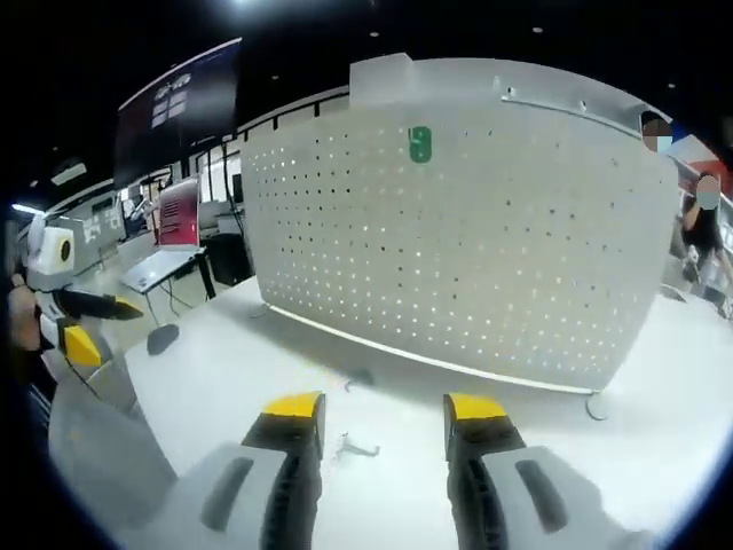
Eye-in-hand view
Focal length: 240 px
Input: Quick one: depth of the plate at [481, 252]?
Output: 26.6 centimetres
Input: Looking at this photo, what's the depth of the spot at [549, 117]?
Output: 16.5 centimetres
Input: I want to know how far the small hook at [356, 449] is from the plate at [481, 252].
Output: 27.6 centimetres
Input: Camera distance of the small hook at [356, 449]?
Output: 23.3 centimetres
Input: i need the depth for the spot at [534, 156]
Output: 19.4 centimetres
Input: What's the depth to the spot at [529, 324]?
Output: 26.9 centimetres
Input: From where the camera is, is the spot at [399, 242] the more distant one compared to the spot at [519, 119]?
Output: yes
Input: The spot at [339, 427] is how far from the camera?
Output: 26.2 centimetres
